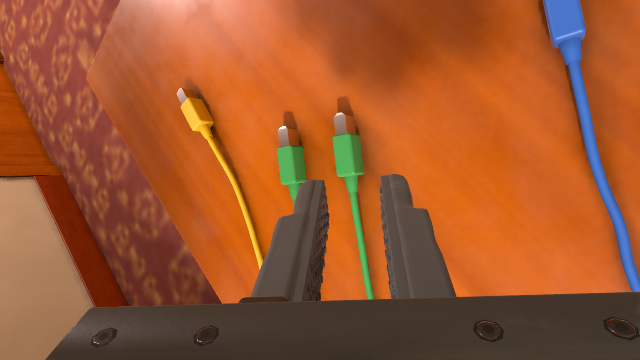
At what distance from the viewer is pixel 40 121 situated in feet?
7.210

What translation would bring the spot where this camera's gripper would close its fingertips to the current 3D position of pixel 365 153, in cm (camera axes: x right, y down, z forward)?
(1.4, -2.4, 7.7)

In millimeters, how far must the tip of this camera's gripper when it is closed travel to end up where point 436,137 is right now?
81

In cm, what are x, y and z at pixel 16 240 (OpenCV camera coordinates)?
(-134.3, 26.8, 169.6)

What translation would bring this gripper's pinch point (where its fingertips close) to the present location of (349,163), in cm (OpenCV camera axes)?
(0.3, -1.8, 6.7)

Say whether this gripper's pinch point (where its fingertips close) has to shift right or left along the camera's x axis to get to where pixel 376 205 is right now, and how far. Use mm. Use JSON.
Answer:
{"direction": "right", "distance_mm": 21}

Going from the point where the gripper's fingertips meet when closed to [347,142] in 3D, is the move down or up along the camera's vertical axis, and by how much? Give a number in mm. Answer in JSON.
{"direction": "up", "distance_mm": 30}

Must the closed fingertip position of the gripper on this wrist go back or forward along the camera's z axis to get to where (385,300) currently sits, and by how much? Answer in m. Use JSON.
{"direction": "back", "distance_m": 0.089}

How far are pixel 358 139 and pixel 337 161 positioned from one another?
20mm

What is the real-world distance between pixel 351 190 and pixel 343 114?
4.6 cm

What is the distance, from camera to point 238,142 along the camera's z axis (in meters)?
0.297

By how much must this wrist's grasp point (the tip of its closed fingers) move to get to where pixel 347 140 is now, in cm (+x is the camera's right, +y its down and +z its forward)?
(0.2, -3.1, 6.7)

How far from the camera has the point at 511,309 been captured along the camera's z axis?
69 millimetres

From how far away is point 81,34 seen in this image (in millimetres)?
1924

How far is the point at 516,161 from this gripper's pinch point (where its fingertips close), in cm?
9.3

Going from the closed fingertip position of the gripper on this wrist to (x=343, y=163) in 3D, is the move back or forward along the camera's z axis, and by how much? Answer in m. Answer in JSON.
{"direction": "forward", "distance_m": 0.069}

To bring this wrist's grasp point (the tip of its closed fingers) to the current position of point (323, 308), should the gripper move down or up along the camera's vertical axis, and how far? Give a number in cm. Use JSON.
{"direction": "down", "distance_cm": 1.7}

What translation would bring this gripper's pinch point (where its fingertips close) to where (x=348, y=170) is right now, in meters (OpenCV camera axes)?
(0.003, -0.013, 0.067)

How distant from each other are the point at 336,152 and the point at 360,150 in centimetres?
1.6

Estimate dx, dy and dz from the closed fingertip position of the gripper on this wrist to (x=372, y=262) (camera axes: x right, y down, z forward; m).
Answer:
(0.019, 0.044, 0.078)
